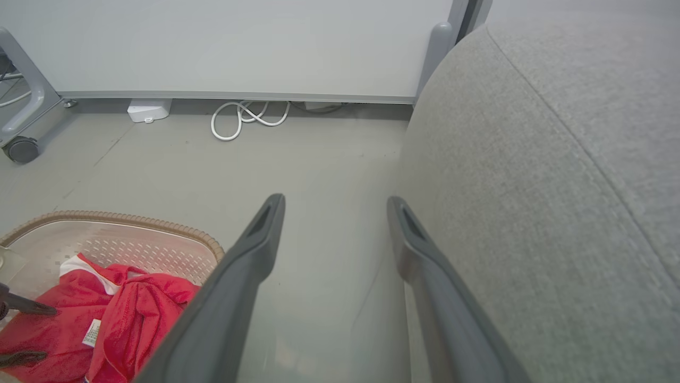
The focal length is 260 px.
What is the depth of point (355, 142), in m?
0.631
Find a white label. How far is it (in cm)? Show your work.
Position in the image: (93, 331)
Edge pixels: (88, 344), (96, 319)
Size in pixels = √((96 - 88)² + (344 - 319)²) = 26 px
Physical size ≈ 2.6 cm
Distance from the camera = focal length · physical size / size in pixels = 260 · 2.6 / 26 = 26.0 cm
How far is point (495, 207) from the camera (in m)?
0.144
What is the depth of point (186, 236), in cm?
29.3
